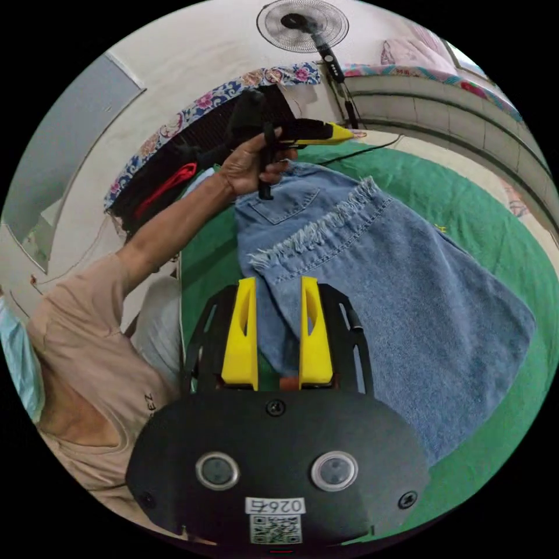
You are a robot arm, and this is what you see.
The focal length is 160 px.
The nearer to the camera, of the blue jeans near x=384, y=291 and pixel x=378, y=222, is the blue jeans near x=384, y=291.
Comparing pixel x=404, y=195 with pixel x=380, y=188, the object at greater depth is pixel x=380, y=188.
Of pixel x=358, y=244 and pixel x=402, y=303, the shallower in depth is pixel x=402, y=303.
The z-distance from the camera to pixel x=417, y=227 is 22 cm.
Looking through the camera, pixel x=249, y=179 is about 26 cm away.
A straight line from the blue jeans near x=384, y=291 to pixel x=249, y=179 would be 29 cm long.
